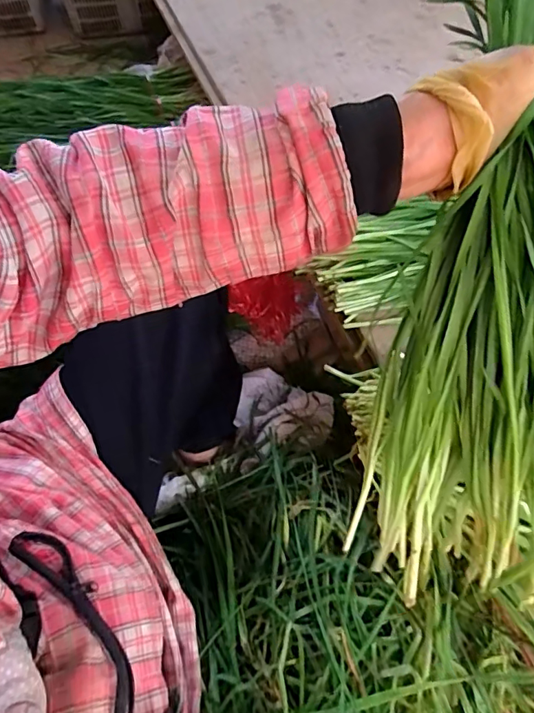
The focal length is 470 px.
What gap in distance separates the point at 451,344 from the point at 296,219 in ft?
0.409

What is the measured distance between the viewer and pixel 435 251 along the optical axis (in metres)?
0.298

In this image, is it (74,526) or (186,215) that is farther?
(74,526)

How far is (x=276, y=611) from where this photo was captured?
1.648 ft

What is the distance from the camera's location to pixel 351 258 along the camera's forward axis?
0.521 meters

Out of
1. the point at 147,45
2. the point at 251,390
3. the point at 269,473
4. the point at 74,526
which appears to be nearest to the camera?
the point at 74,526

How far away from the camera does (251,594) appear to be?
0.522m

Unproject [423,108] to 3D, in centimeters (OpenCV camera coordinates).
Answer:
(8.4, -13.6, 25.4)

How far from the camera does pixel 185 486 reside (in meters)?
0.671

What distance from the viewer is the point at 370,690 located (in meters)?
0.445

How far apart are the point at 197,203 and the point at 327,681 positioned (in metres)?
0.439

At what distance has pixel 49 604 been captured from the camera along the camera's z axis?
33.5 centimetres

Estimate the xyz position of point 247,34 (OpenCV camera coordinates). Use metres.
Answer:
(-0.040, -0.608, 0.846)

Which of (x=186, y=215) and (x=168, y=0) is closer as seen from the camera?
(x=186, y=215)

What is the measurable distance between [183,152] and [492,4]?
0.209 metres

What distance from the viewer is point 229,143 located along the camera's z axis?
0.252m

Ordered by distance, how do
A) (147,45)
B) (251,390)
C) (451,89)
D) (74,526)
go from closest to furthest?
(451,89), (74,526), (251,390), (147,45)

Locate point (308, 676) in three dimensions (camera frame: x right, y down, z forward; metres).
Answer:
(0.036, 0.297, 0.472)

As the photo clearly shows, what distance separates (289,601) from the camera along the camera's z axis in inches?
20.13

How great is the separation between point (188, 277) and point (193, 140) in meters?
0.084

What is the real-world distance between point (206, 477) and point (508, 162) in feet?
1.772

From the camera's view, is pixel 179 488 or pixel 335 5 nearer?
pixel 179 488

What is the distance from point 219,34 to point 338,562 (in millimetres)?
890
